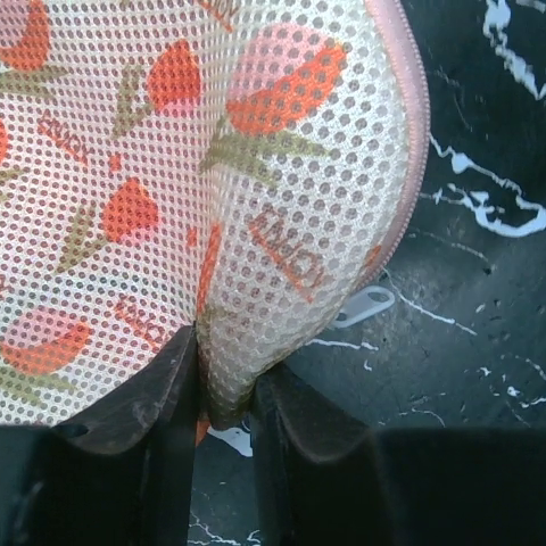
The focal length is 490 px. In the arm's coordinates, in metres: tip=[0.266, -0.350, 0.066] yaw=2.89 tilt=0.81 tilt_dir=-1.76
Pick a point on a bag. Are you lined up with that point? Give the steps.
Bag: at (97, 193)
Spot straight below the gripper: (222, 339)
Offset right in the image ≈ -0.045 m
Offset up in the image ≈ 0.046 m
Image right, in the arm's axes = (cos(yaw), sin(yaw)) = (cos(2.89), sin(2.89)) = (-0.969, 0.249)
Image up, in the arm's axes = (-sin(yaw), cos(yaw)) = (-0.249, -0.969)
Move = offset right × image right + offset up × image up = -0.045 × (-0.969, 0.249) + 0.046 × (-0.249, -0.969) = (0.032, -0.056) m
New position = tip + move = (0.266, -0.350) + (0.032, -0.056) = (0.298, -0.406) m
Length of the move = √(0.032² + (-0.056)²) = 0.064 m
Lined up (within 0.02 m)? 0.064 ≥ 0.02, so no
